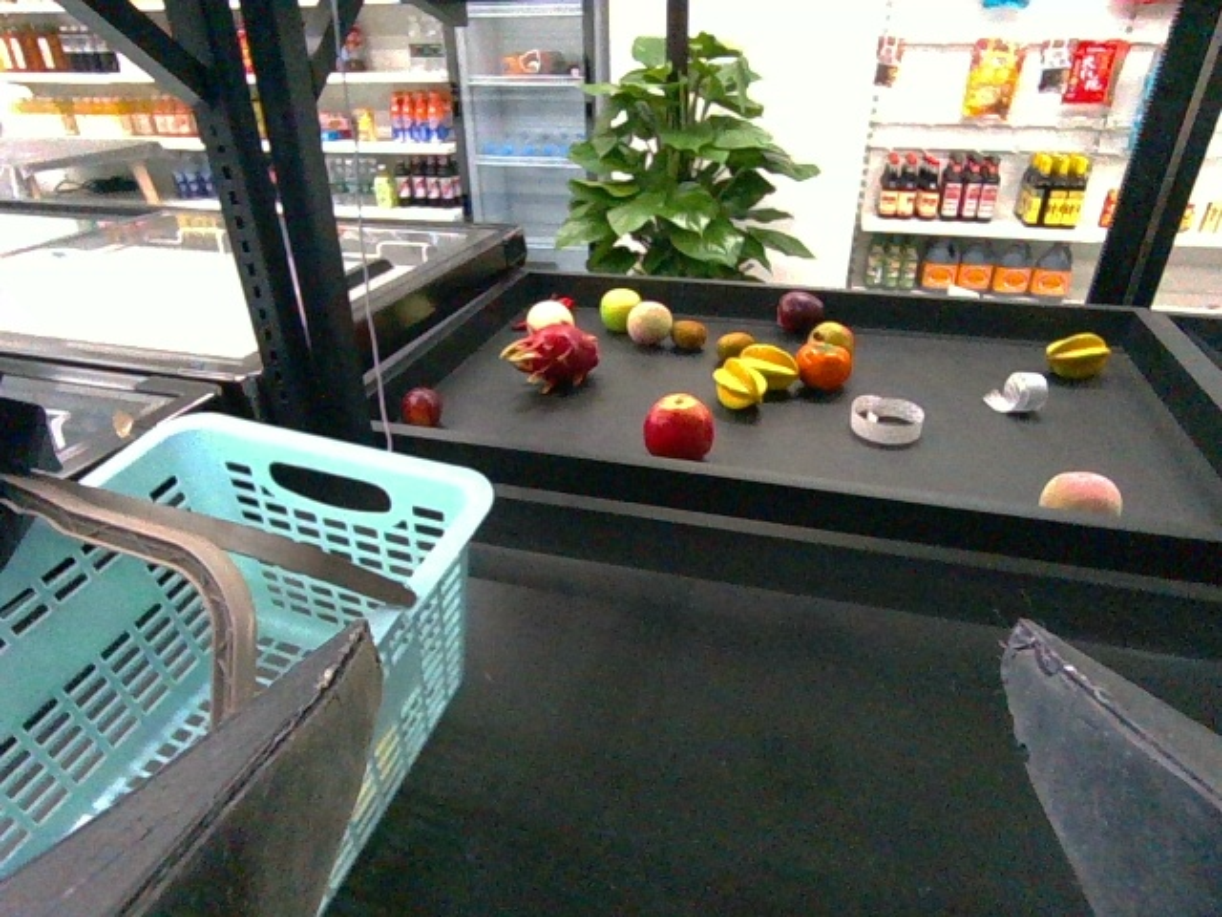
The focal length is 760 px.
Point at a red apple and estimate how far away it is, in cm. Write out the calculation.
Pixel: (676, 421)
Endpoints: (644, 426), (713, 426)
Span in the image = 713 - 644 = 69 px
True span ≈ 8.9 cm
Depth = focal length × true span / span in the image = 760 × 8.9 / 69 = 98.0 cm
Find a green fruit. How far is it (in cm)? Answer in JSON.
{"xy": [617, 304], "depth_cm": 140.0}
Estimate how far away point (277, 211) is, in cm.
79.9
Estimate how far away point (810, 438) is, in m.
1.047
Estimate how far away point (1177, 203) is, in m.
1.433
